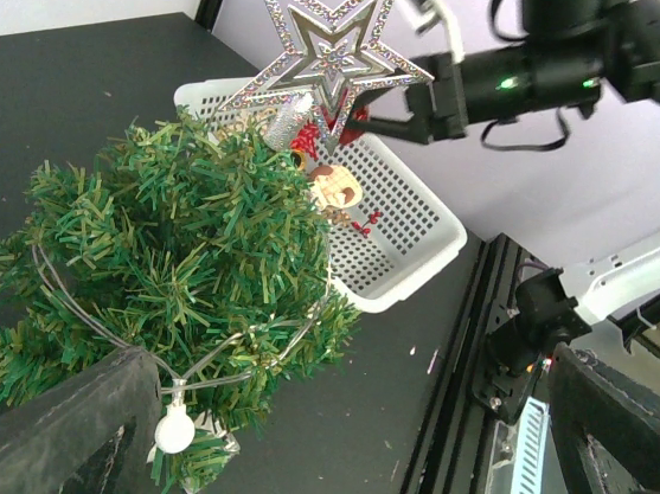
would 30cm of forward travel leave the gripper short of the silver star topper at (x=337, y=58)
Nope.
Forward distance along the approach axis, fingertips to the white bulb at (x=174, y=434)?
~5.6cm.
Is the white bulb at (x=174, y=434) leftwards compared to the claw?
Yep.
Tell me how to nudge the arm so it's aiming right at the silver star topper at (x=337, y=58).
Left: 0.9cm, then up: 4.7cm.
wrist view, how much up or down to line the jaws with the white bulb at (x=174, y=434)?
Down: 8.9cm.
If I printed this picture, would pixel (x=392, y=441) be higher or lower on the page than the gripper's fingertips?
Lower.
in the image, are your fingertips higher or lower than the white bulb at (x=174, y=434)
Higher.
